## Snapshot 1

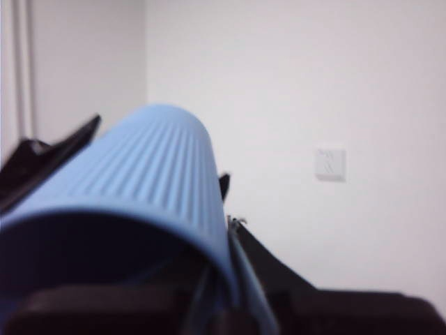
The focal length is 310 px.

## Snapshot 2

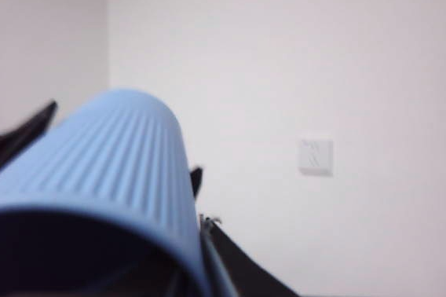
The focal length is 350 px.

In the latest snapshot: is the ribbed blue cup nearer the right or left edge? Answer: Left.
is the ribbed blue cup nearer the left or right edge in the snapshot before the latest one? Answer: Left.
